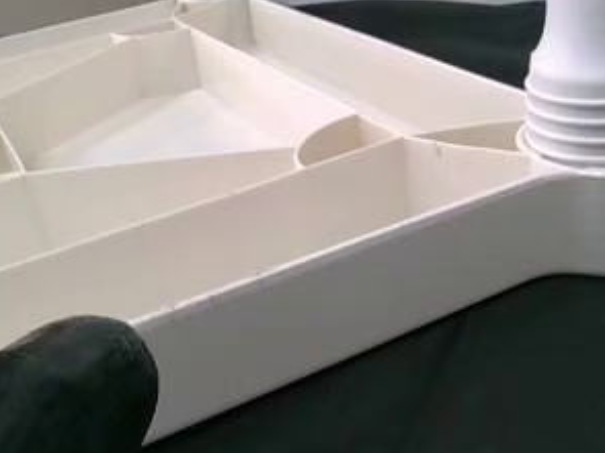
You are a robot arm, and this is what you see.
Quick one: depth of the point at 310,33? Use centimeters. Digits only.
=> 42.0
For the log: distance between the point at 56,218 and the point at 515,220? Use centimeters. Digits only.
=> 14.6
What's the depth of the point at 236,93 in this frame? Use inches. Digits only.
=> 15.7
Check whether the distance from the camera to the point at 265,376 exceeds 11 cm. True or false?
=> true
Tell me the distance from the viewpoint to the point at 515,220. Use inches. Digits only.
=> 9.0
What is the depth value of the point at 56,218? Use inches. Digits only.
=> 10.7
